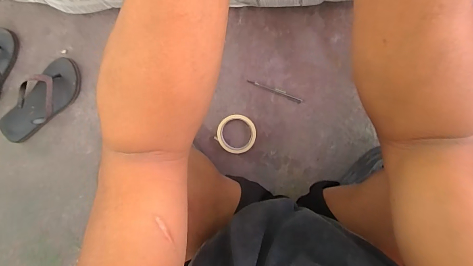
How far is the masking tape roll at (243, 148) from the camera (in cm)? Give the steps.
Opposite edges: (213, 137), (256, 137)
Real size across the view ≈ 10.9 cm
Apparent size = 256 - 213 = 43 px
Focal length ≈ 300 px
Depth = focal length × real size / apparent size = 300 × 10.9 / 43 = 76.0 cm
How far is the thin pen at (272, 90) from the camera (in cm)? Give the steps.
Opposite edges: (248, 79), (302, 101)
Real size across the view ≈ 14.5 cm
Apparent size = √((302 - 248)² + (101 - 79)²) = 58 px
Depth = focal length × real size / apparent size = 300 × 14.5 / 58 = 75.0 cm
